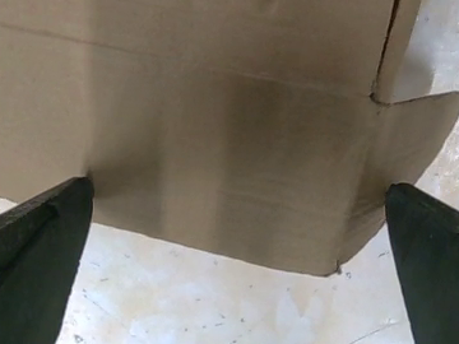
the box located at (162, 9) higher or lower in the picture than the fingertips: higher
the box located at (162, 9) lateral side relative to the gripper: left
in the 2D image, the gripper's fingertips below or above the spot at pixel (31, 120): below
